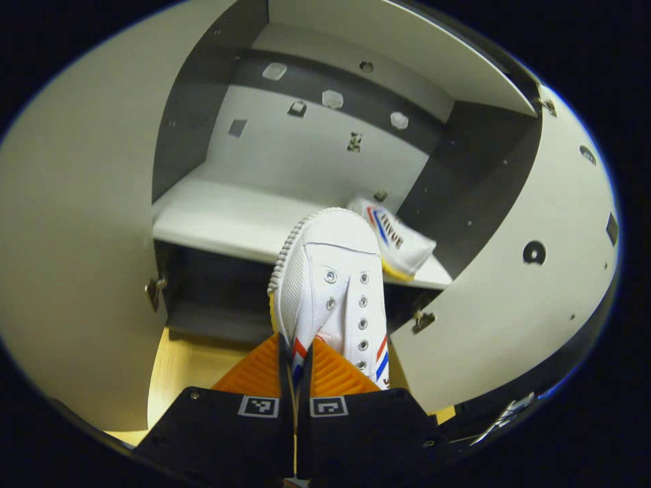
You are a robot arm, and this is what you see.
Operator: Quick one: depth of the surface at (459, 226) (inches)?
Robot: The z-distance from the camera to the surface at (459, 226) is 14.5 inches.
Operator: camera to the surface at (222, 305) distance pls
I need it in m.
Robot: Relative to the camera, the surface at (222, 305) sits at a depth of 0.342 meters.
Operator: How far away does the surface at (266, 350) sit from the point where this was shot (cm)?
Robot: Along the camera's viewing axis, the surface at (266, 350) is 10.9 centimeters out.
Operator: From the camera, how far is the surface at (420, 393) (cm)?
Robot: In this image, the depth of the surface at (420, 393) is roughly 31.8 centimeters.
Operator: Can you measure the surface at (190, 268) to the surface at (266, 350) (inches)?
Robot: The 3D distance between the surface at (190, 268) and the surface at (266, 350) comes to 13.9 inches.
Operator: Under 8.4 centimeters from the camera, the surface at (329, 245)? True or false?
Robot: false
